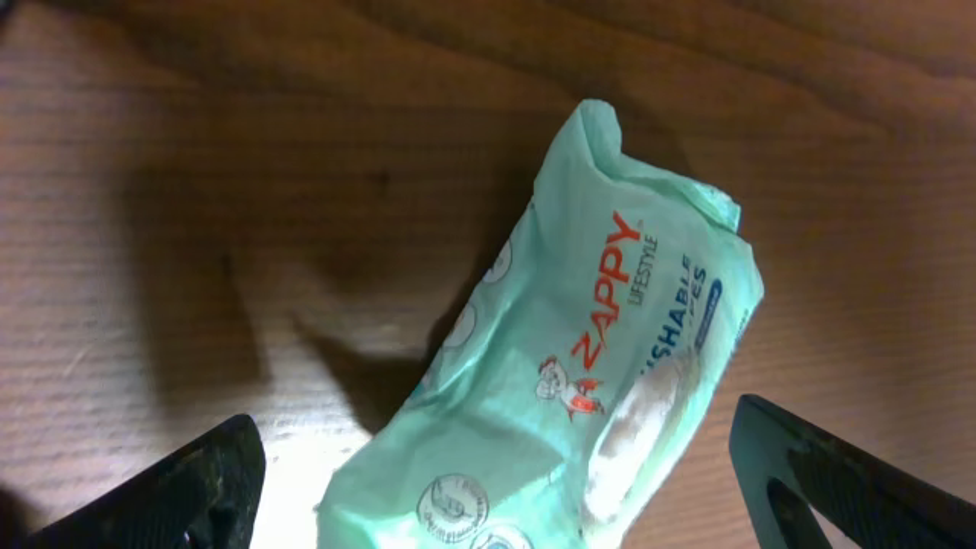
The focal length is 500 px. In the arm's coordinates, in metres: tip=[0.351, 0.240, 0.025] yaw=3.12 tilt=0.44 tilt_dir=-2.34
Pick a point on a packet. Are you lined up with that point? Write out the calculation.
Packet: at (520, 459)
Spot straight below the gripper: (478, 448)
Error right in the image ≈ 0.008 m
Error up in the image ≈ -0.002 m
Image right, in the arm's axes = (cos(yaw), sin(yaw)) = (cos(3.12), sin(3.12)) = (-1.000, 0.022)
Image up, in the arm's axes = (-sin(yaw), cos(yaw)) = (-0.022, -1.000)
Move = error right × image right + error up × image up = 0.008 × (-1.000, 0.022) + (-0.002) × (-0.022, -1.000) = (-0.008, 0.002) m
New position = tip + move = (0.351, 0.240) + (-0.008, 0.002) = (0.343, 0.242) m
Length of the move = √((-0.008)² + 0.002²) = 0.008 m
Lined up (within 0.02 m)? 0.008 < 0.02, so yes
